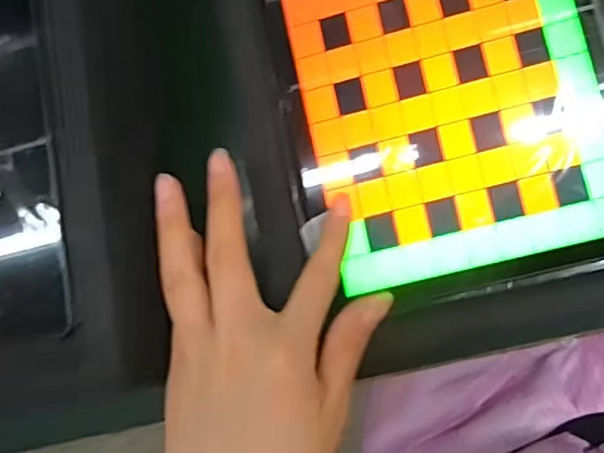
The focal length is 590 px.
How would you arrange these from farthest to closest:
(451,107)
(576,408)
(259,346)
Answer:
(576,408) > (451,107) > (259,346)

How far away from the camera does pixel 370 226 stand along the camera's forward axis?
0.990 ft

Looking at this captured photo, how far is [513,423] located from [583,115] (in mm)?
214

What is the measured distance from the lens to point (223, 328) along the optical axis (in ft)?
0.87

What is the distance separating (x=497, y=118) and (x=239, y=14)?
0.470 feet

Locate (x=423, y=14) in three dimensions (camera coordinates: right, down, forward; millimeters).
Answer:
(62, -109, 288)

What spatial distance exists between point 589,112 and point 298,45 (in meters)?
0.15

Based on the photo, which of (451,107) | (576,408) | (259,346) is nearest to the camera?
(259,346)

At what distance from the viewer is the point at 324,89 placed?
1.008ft

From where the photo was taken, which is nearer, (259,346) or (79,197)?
(259,346)

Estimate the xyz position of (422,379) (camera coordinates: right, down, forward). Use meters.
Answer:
(0.095, 0.116, 0.466)

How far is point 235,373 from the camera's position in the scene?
0.26 m

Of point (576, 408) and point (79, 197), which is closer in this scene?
point (79, 197)

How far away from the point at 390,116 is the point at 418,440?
0.24 metres

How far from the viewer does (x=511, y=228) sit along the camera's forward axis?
27.9 cm

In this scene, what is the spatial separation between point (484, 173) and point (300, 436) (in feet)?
0.47

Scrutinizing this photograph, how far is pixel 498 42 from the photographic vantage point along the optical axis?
0.907 feet

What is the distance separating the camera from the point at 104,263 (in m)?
0.29

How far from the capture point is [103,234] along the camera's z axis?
0.29 meters

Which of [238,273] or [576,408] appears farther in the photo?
[576,408]

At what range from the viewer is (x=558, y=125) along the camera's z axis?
269 mm

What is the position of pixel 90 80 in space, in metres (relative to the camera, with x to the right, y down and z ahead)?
(-0.095, -0.069, 0.292)

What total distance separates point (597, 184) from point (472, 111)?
0.233ft
